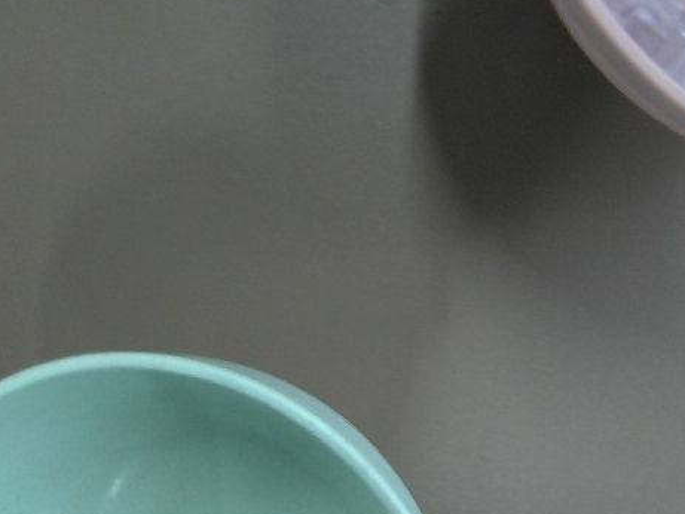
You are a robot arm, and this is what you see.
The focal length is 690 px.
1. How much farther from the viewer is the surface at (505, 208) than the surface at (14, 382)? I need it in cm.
roughly 6.8cm
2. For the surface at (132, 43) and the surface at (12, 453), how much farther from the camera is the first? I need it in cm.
roughly 6.7cm
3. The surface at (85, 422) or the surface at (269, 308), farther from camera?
the surface at (269, 308)
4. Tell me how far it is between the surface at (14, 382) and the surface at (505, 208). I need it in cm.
roughly 15.6cm
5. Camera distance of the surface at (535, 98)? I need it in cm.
roughly 23.0cm
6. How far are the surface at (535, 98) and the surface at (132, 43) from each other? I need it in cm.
roughly 13.9cm
